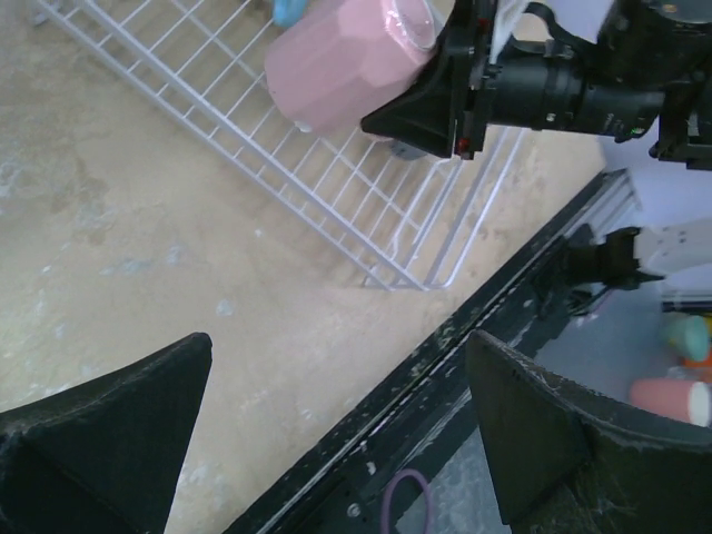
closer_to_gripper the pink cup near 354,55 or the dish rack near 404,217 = pink cup
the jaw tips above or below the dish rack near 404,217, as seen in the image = below
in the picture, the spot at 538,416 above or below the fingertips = below
